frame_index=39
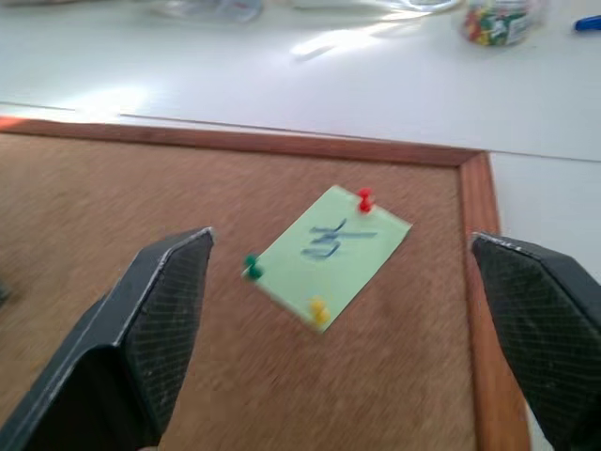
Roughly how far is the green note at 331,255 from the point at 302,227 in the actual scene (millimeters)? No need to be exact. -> 24
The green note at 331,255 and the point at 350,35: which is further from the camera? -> point at 350,35
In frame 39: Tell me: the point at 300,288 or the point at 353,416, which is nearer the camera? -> point at 353,416
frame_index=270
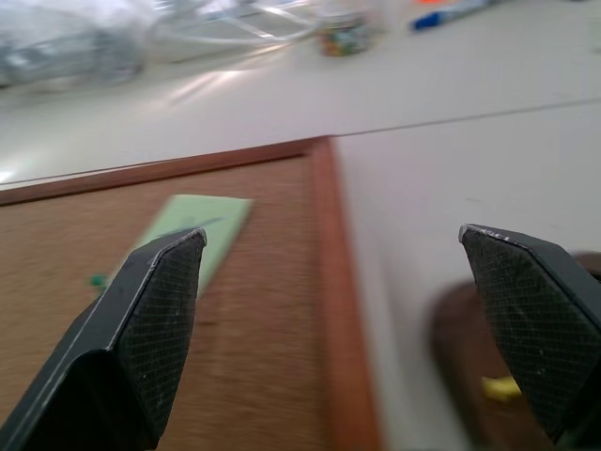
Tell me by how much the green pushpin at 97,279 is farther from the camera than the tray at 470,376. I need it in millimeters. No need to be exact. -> 64
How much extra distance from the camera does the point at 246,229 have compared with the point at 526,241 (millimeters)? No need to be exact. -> 122
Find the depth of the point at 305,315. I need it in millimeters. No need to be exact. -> 155
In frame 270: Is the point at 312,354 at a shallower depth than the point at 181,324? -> no
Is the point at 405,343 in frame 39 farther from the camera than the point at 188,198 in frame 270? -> no
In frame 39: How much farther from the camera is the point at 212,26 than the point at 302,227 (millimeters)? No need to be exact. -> 203
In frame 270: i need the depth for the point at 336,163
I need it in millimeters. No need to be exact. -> 223
